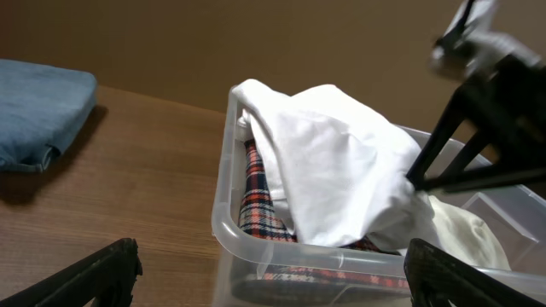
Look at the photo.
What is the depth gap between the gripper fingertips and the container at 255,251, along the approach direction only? Estimated 40 millimeters.
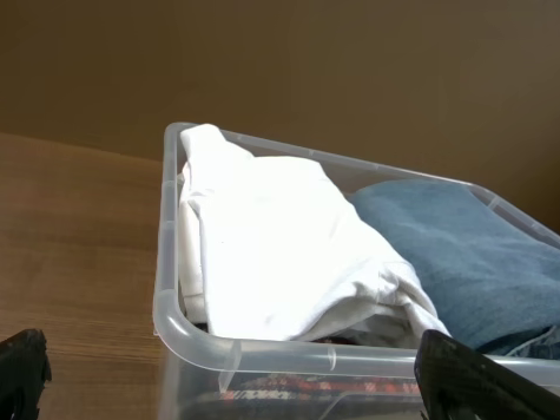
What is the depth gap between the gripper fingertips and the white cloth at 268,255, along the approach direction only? Estimated 127 millimeters.
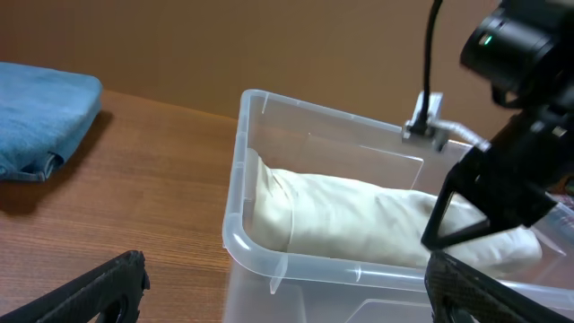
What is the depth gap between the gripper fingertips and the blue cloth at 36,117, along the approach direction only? Estimated 256 millimeters.
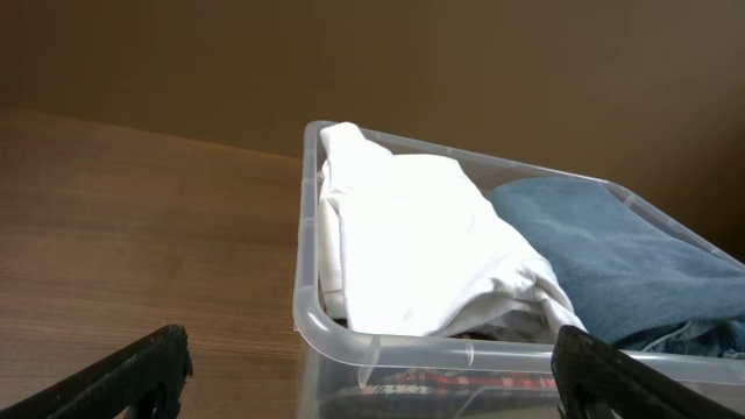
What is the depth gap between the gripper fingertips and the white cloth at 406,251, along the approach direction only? Estimated 127 millimeters.
